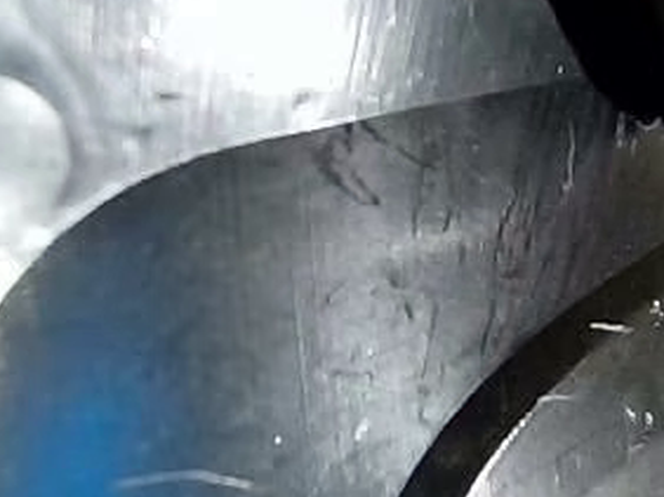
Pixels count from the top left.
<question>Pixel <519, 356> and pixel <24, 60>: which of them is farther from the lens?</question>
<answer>pixel <519, 356></answer>
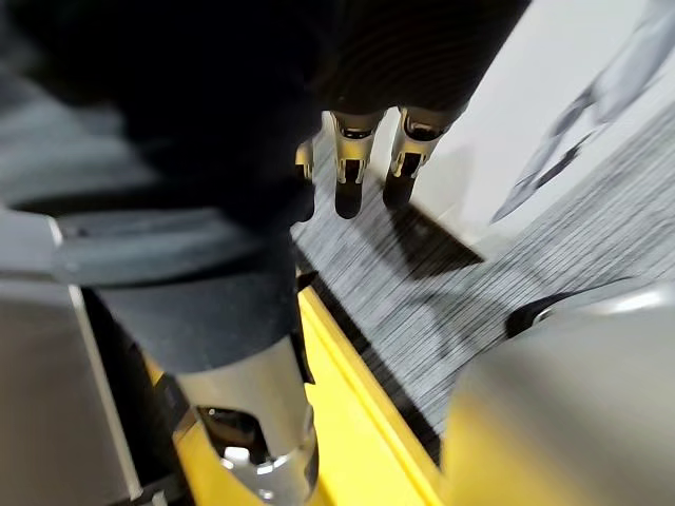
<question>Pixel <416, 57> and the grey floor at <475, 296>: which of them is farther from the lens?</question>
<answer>grey floor at <475, 296></answer>
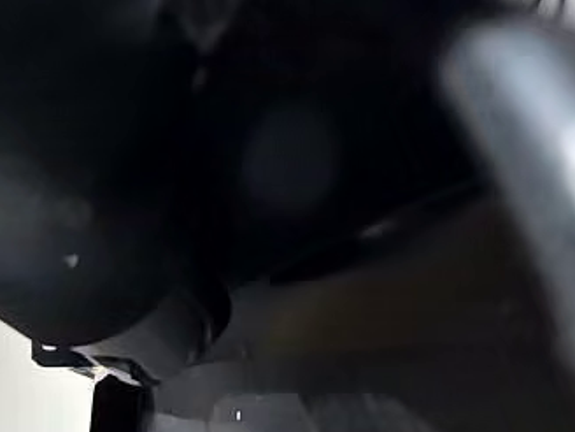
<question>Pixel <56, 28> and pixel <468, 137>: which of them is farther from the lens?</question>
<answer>pixel <468, 137></answer>
